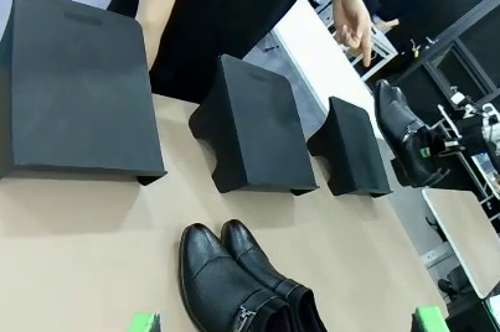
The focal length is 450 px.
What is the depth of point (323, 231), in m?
0.929
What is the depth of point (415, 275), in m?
1.166
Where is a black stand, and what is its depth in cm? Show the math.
Position in the image: (344, 140)
Opposite edges: (328, 101), (357, 193)
Span in pixels = √((357 − 328)² + (193 − 101)²) = 96 px
Physical span ≈ 23.6 cm
Depth = focal length × physical span / span in pixels = 450 × 23.6 / 96 = 110.6 cm
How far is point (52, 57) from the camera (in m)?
0.477
